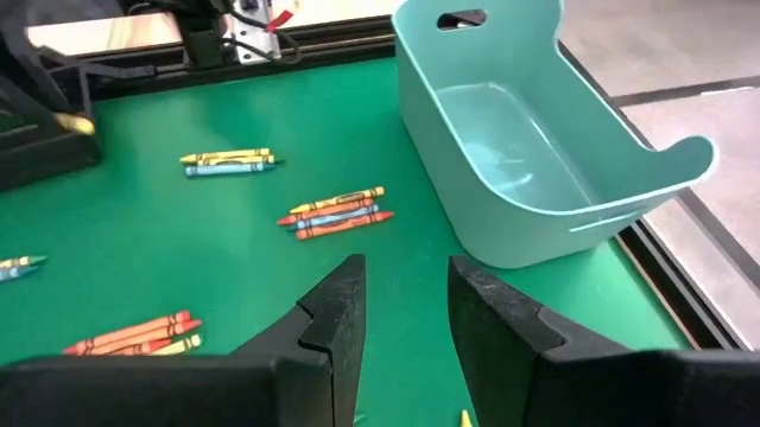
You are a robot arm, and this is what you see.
Input: Could you tell me how far to the left or right the teal bin at (548, 177) is from the fingers? Round it. Say it as you would aloud.
Output: seventeen centimetres to the right
Input: I'm aiming for the yellow-green crayon at (257, 152): left or right from here?
Output: left
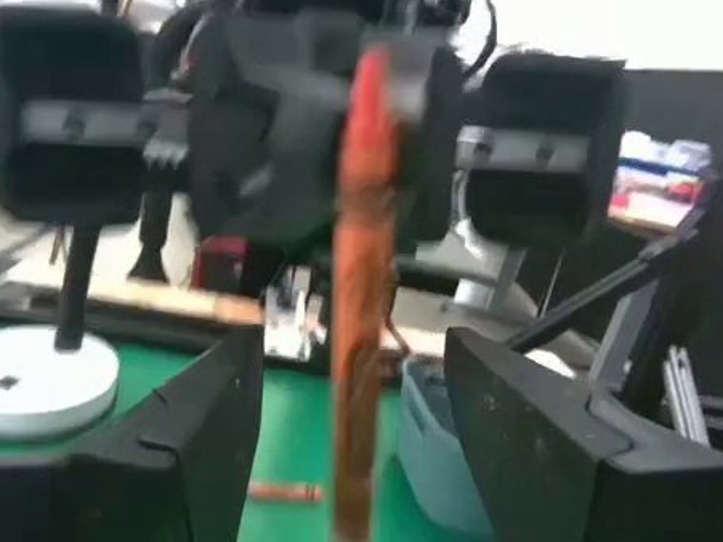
Input: Could you tell me how far to the left or right the teal bin at (430, 454) is from the fingers? Round it. Say it as you would aloud.
Output: eight centimetres to the right
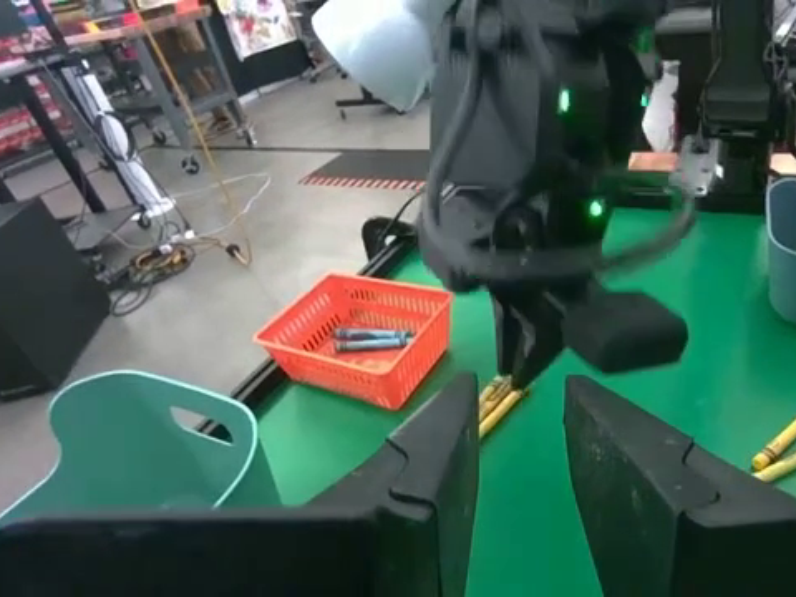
Input: Could you tell me how far to the left or right the yellow crayon at (776, 446) is from the fingers? Round it. Say it as you would aloud.
Output: nineteen centimetres to the right
